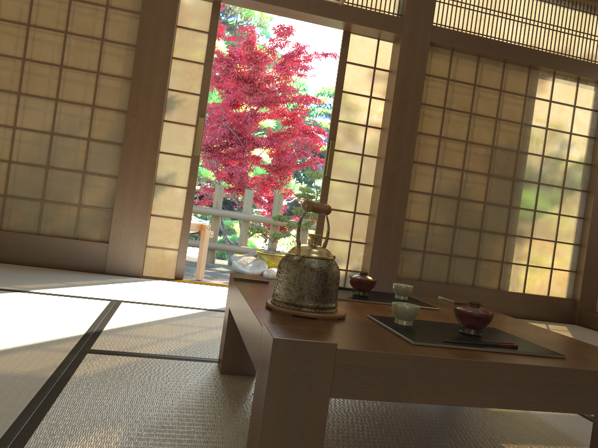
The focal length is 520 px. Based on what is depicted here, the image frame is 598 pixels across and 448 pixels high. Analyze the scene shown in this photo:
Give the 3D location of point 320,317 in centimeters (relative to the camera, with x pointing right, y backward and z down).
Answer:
(5, -130, 23)

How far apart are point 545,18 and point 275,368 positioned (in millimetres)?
4782

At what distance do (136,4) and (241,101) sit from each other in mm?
3675

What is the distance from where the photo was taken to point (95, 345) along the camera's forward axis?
1990 millimetres

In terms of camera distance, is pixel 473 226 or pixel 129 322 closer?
pixel 129 322

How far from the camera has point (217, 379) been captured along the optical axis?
5.85ft

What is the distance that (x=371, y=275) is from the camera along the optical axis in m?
4.27

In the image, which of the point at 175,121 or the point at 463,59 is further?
the point at 463,59

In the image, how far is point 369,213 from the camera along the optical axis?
14.5ft

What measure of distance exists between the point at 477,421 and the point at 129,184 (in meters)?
2.98

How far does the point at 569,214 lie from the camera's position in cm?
476

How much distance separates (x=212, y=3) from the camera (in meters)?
4.13

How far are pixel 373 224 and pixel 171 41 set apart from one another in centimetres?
213

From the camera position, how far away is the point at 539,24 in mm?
4631

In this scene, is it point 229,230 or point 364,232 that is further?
point 229,230

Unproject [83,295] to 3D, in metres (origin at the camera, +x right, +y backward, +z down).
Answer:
(-1.21, -2.91, 0.40)

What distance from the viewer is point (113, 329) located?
2.25 meters

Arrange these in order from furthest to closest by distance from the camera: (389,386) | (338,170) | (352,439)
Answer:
1. (338,170)
2. (352,439)
3. (389,386)

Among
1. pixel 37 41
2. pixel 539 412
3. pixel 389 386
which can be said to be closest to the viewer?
pixel 389 386

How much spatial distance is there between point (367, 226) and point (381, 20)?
5.59ft

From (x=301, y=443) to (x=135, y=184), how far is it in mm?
3179

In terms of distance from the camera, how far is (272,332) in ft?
3.40

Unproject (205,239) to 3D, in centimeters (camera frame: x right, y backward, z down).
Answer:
(-89, -493, 15)
